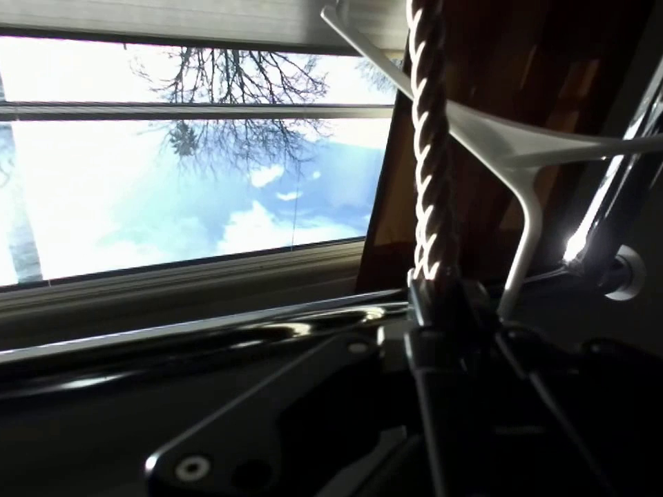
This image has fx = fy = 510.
**Question:** I'm wondering how far the spot at pixel (266, 316) is from the spot at pixel (118, 217). [mm] Leave out the unit.
**Answer:** 892

**Question:** Find the distance between the spot at pixel (118, 217) and the camera. [mm] Leave out the unit.
**Answer:** 1020

**Question:** What's the distance to the spot at pixel (398, 204) from the camera position? [mm] Leave out the unit.
**Answer:** 934

**Question:** From this vantage point, how far off is the spot at pixel (335, 368)? [mm] Leave out the unit.
**Answer:** 109

